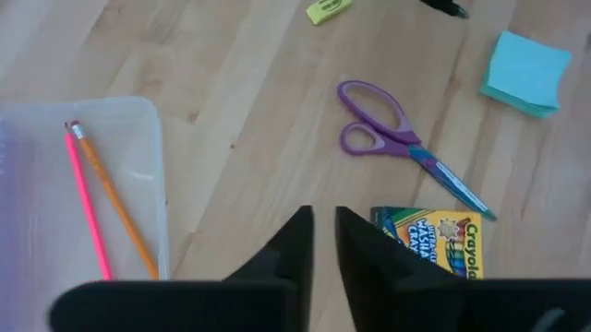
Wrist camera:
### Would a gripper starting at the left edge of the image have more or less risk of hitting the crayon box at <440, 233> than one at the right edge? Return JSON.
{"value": "less"}

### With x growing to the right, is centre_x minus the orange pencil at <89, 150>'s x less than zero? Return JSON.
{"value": "no"}

